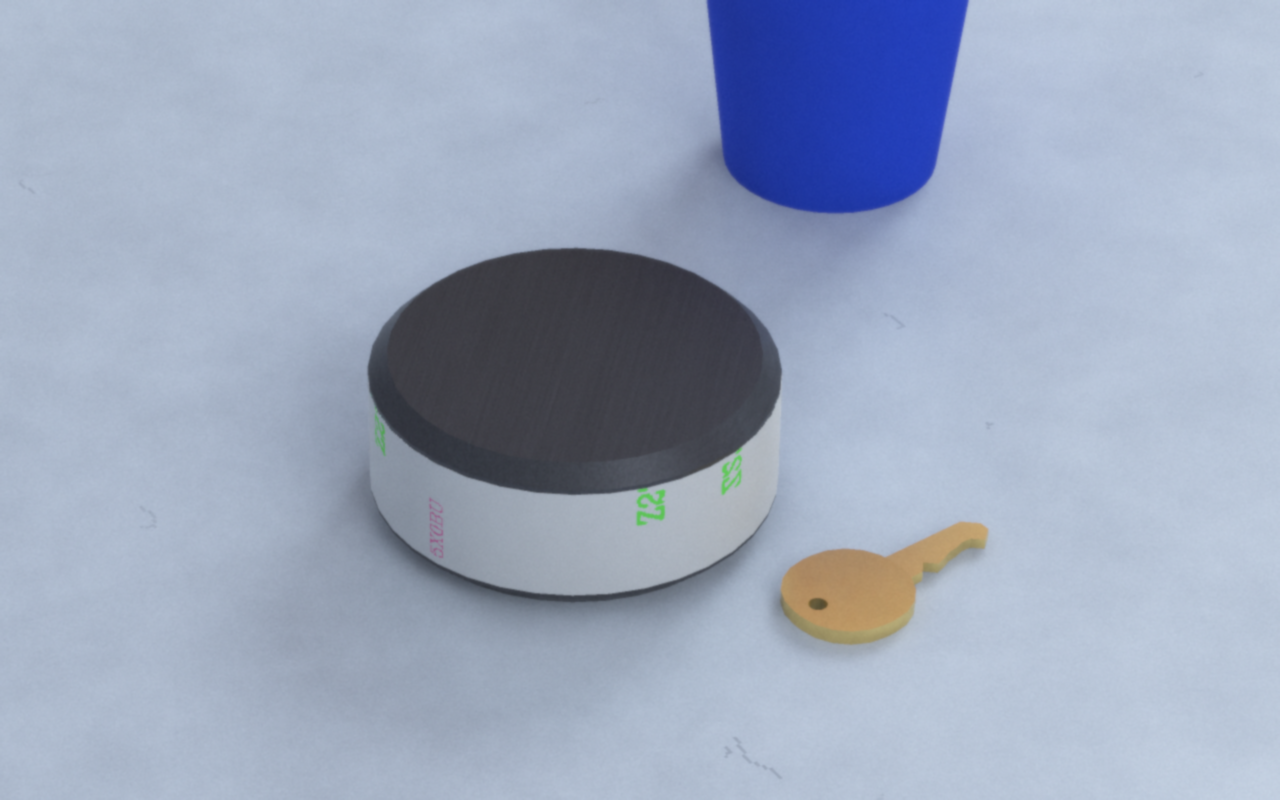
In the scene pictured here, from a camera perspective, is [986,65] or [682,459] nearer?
[682,459]

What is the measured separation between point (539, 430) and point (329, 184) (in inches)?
6.17

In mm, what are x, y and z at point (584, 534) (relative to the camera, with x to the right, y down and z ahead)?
(-11, 27, 926)

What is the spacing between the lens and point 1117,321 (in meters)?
1.026

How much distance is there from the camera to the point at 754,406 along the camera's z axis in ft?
3.084

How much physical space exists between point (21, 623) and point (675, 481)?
0.134m

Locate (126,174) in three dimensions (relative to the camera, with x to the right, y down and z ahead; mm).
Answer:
(-118, -52, 1069)

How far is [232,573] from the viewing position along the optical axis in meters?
0.947

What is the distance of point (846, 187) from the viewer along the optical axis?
105.5 centimetres

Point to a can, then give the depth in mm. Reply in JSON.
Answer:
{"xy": [574, 424], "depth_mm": 931}

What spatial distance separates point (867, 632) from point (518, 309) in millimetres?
102

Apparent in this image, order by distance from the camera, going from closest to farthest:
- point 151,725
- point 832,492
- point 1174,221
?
point 151,725
point 832,492
point 1174,221

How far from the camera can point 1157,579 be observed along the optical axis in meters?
0.950

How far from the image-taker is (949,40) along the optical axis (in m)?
1.044

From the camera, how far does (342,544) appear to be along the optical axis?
3.135 ft

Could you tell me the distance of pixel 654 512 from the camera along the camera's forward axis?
92.7cm

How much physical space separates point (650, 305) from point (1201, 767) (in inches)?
6.07

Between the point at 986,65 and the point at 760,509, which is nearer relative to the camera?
the point at 760,509
